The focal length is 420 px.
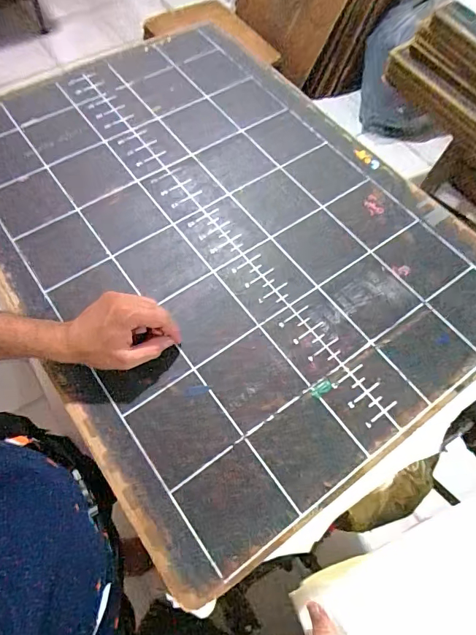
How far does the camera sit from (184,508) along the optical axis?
426mm

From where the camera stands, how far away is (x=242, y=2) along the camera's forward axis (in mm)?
2233

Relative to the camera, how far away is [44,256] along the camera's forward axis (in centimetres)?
54.8

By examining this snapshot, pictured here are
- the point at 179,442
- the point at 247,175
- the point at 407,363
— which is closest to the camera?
the point at 179,442

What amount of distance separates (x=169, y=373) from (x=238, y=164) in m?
0.352

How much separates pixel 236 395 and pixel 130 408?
12.5cm

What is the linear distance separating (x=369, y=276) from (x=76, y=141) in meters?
0.493

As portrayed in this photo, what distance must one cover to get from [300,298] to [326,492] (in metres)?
0.236

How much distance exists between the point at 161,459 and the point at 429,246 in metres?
0.461

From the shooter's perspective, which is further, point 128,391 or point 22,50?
point 22,50

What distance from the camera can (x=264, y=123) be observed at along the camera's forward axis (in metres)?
0.703

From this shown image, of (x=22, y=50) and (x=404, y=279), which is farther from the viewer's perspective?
(x=22, y=50)

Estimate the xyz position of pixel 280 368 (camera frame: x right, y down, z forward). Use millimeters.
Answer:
(50, 63, 504)

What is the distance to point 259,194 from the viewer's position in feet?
2.087

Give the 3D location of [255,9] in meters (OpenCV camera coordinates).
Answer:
(0.079, -1.561, 2.163)

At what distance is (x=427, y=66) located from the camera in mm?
1315

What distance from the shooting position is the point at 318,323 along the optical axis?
534 millimetres

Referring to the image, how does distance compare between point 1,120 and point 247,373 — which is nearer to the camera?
point 247,373

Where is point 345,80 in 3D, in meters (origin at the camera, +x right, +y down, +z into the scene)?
(0.551, -1.225, 2.234)

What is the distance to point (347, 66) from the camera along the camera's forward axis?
7.097 feet

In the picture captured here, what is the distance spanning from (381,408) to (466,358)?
133 mm

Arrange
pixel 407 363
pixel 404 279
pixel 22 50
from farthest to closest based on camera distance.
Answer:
pixel 22 50, pixel 404 279, pixel 407 363

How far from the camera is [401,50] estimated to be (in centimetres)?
133.5
